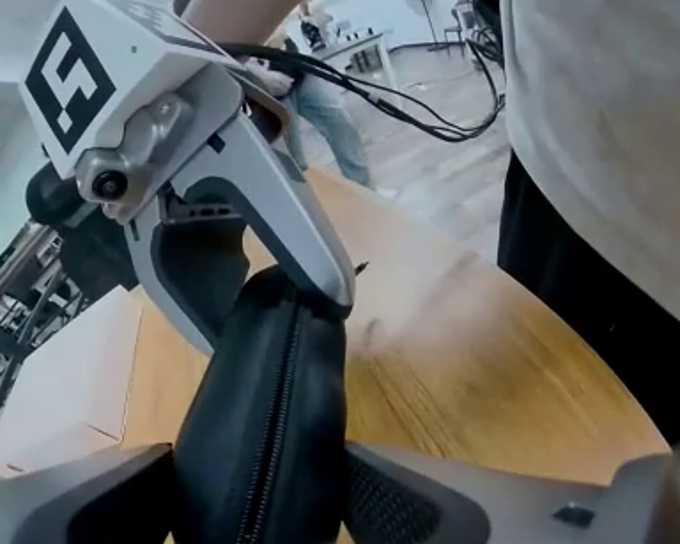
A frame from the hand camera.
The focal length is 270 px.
**From where the camera sits, does point x=27, y=259 lie nearer than point x=183, y=303?**
no

**What distance separates point x=436, y=334 from the camera?**
21.1 cm

**From the camera's point of view, is point x=386, y=367 more than 40 cm away?**
no

**Would point x=52, y=452 be farther from the viewpoint than point x=284, y=282?**
yes

**From this vantage point, how far off is point x=101, y=394?**
19.2 cm

**Next, the distance between point x=284, y=282 and point x=52, y=452.**
35.8 cm

**Estimate the distance that separates point x=436, y=334 and point x=386, y=367.**
4.7 cm

